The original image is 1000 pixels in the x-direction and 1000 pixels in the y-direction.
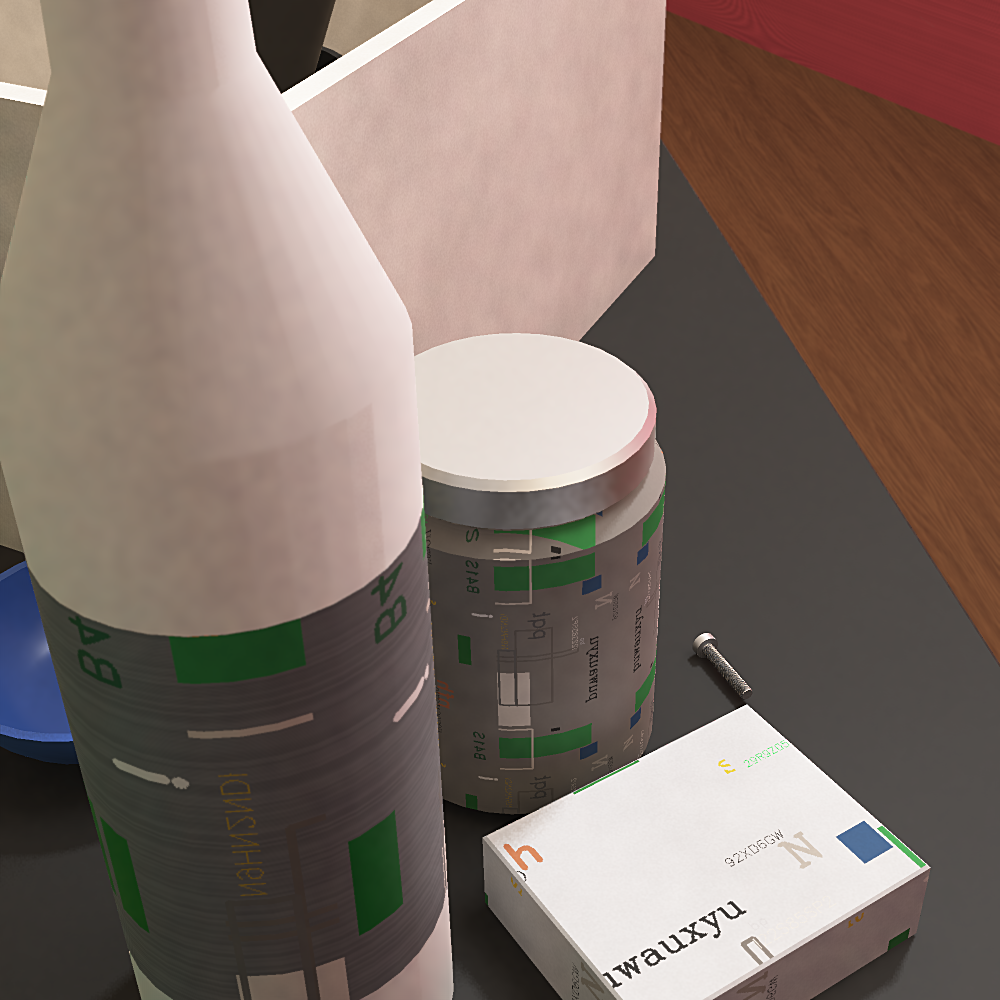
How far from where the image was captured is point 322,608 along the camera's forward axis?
0.867 ft

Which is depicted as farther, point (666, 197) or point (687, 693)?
point (666, 197)

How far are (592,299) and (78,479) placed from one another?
41.7 cm

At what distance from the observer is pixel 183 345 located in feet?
0.768

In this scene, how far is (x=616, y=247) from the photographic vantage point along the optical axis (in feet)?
2.128

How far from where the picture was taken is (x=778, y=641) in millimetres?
479

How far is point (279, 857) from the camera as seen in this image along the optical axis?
0.294m

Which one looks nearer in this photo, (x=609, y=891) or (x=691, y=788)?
(x=609, y=891)

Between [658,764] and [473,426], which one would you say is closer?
[473,426]

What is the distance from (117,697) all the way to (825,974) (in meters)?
0.195

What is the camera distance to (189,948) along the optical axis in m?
0.313

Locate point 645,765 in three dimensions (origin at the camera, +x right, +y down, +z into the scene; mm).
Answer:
(39, 71, 400)

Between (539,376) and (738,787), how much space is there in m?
0.119

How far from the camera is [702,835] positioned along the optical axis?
1.248 ft

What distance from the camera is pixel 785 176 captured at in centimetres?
296.9

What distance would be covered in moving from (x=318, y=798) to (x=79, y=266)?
4.43 inches

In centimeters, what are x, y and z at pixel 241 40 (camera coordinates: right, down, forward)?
(-4.0, -7.1, 23.2)

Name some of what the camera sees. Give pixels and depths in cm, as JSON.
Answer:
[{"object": "jar", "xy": [539, 564], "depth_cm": 36.4}]
